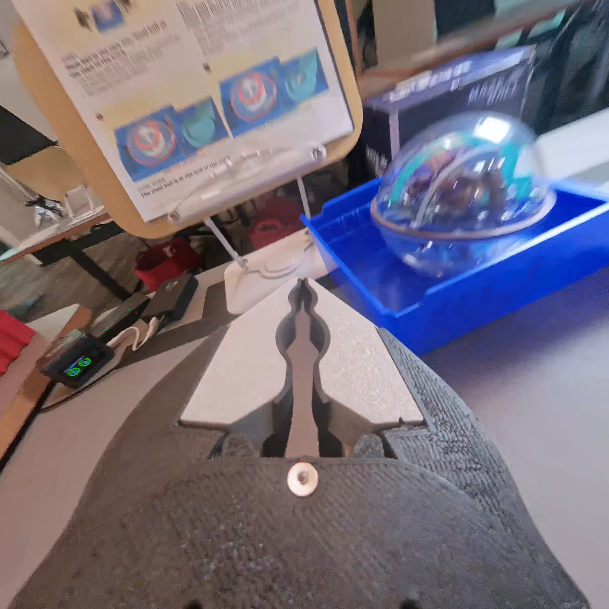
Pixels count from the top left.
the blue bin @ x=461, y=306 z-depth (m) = 0.215
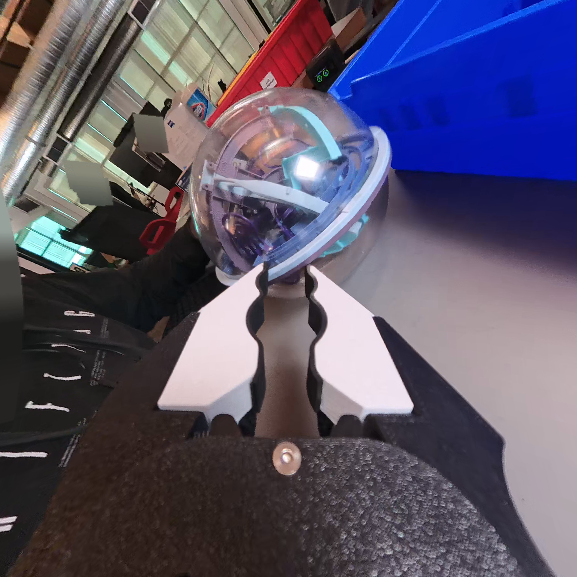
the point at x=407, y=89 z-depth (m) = 0.158
